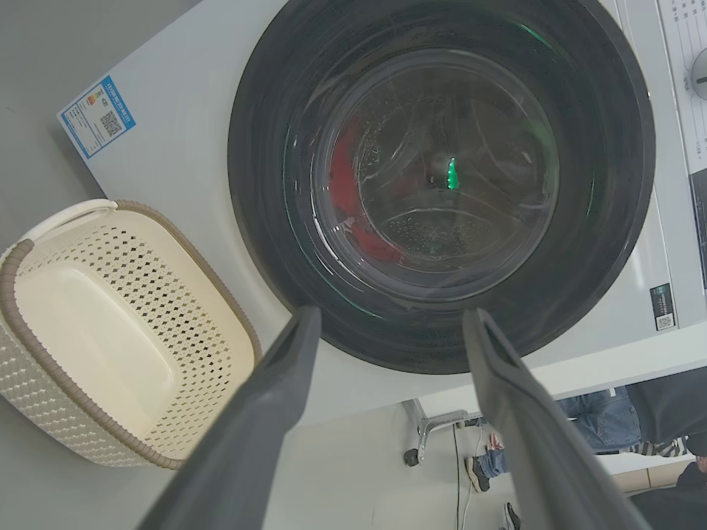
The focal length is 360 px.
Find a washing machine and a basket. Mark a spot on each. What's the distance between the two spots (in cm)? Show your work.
Washing machine: at (415, 159), depth ≈ 46.5 cm
Basket: at (107, 337), depth ≈ 45.5 cm
Difference across the image ≈ 46.3 cm
Depth difference = 46.5 - 45.5 = 1.0 cm
Straight-line distance = sqrt(difference across the image^2 + depth difference^2) = sqrt(46.3^2 + 1.0^2) = 46.3 cm
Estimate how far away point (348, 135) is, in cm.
45.4
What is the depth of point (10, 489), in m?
0.32
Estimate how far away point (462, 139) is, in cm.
44.2
